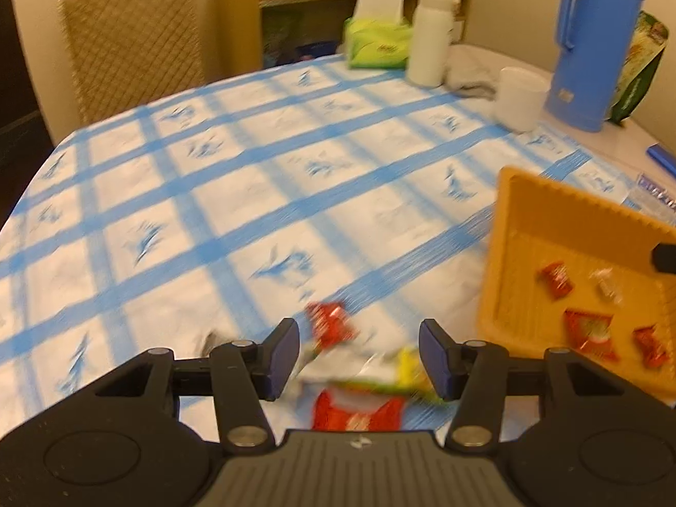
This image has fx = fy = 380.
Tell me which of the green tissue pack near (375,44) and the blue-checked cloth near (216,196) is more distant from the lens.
The green tissue pack is more distant.

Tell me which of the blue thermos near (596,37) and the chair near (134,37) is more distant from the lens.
The chair is more distant.

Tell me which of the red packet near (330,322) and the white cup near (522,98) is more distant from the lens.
The white cup is more distant.

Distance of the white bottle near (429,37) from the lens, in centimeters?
Maybe 58.1 centimeters.

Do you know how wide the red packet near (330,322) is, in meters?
The red packet near (330,322): about 0.029 meters.

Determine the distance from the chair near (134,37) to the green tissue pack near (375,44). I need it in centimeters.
Roughly 79.0 centimeters.

